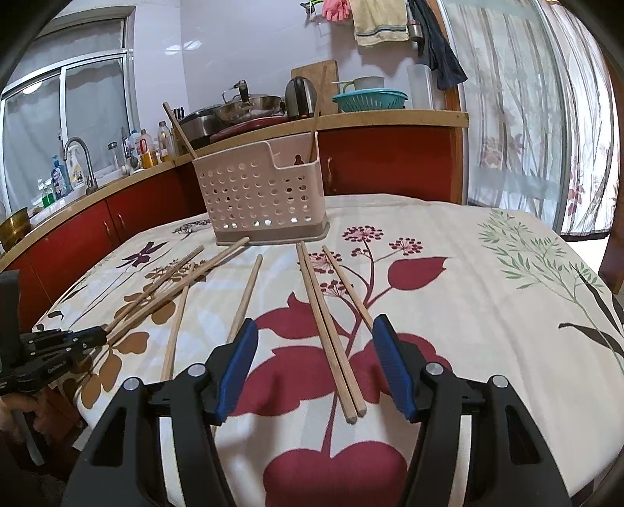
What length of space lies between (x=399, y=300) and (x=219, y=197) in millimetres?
279

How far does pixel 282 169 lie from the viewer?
0.281m

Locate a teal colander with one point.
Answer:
(371, 100)

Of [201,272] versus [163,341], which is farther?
[201,272]

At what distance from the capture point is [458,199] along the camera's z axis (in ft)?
1.899

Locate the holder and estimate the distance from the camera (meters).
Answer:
(259, 195), 0.307 meters

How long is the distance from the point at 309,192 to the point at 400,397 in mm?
266

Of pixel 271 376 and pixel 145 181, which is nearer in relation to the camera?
pixel 271 376

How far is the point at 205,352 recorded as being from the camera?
177 millimetres

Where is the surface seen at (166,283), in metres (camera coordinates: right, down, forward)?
(-0.209, 0.029, 0.290)

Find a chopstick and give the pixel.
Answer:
[314, 147]

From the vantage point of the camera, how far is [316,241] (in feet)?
1.074

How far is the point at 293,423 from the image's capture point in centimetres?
12.0

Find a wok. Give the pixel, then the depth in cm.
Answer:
(250, 105), 81.1 cm

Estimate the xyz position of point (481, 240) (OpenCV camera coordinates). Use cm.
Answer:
(22.7, -3.1, 26.8)

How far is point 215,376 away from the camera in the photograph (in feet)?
0.247

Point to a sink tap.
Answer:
(91, 179)

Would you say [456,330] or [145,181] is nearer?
[456,330]

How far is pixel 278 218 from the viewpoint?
320 millimetres

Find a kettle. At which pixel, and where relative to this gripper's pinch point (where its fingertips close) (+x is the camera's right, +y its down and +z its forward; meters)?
(300,98), offset (-0.056, -0.702, 0.670)

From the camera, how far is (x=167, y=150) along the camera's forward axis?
3.341 feet

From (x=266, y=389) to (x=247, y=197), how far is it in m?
0.251

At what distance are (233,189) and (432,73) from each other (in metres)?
0.988
